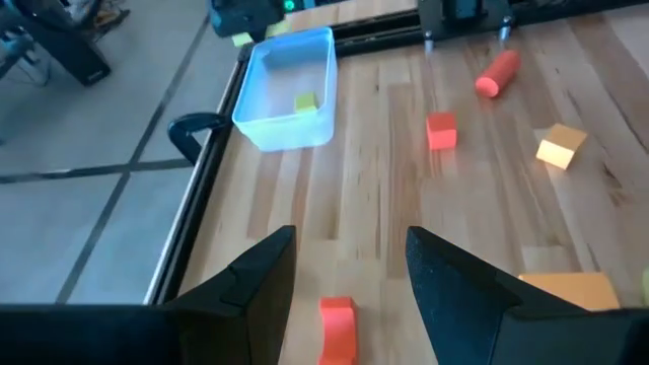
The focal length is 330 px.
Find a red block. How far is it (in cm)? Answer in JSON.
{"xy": [337, 326], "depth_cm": 29.2}
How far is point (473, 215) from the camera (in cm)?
33.6
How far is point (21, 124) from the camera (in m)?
2.634
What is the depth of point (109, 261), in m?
1.584
